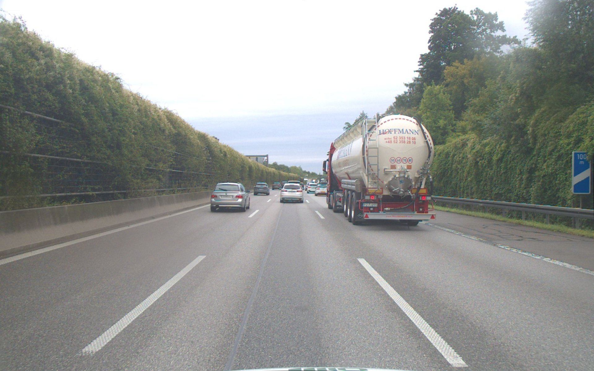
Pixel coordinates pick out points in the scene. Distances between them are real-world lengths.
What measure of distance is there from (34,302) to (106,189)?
40.3 ft

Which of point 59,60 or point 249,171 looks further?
point 249,171

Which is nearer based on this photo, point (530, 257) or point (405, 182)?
point (530, 257)

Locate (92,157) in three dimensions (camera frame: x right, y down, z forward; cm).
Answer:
(-685, -79, 1637)

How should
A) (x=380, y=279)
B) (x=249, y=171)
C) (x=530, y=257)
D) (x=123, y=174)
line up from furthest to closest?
1. (x=249, y=171)
2. (x=123, y=174)
3. (x=530, y=257)
4. (x=380, y=279)

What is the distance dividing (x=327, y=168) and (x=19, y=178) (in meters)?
20.3

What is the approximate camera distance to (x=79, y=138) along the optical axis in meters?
15.6

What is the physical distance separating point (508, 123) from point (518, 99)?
1.76 m

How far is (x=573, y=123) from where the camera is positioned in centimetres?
1982

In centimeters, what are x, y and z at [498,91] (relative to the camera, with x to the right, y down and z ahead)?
(1207, -534, 3067)

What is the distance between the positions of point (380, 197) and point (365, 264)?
264 inches

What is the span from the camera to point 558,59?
21.3m

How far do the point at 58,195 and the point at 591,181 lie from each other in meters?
18.2

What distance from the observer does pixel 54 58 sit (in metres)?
13.4

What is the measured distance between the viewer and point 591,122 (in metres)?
18.8

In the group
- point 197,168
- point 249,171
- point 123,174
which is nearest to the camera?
point 123,174

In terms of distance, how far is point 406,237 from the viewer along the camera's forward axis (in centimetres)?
1406

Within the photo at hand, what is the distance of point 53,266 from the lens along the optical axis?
8907 mm

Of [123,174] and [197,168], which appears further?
[197,168]

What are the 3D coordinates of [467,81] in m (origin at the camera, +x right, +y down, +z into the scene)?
(18.79, -10.98, 56.80)

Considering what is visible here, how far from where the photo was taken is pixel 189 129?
31520 millimetres

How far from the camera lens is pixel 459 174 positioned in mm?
34005

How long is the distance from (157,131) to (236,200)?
190 inches
